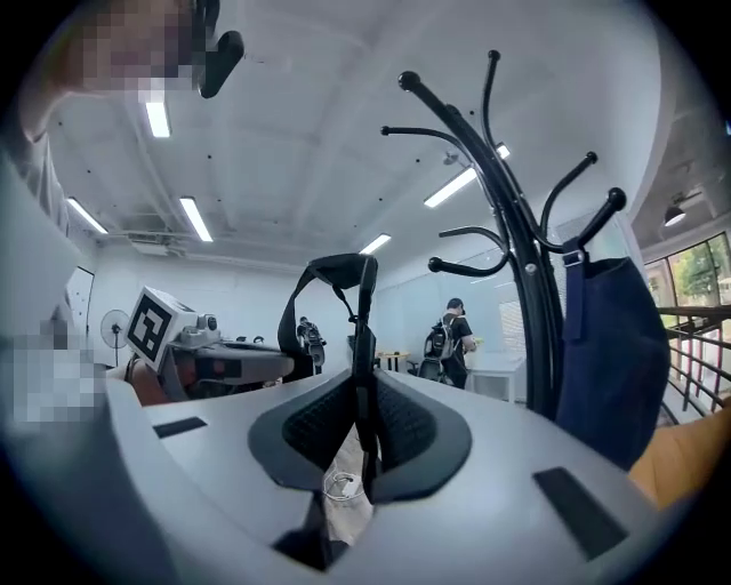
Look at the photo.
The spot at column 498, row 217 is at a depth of 0.19 m.
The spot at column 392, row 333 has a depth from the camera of 4.31 m.
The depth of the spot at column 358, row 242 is 4.58 m.
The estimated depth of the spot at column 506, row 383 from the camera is 1.99 m.
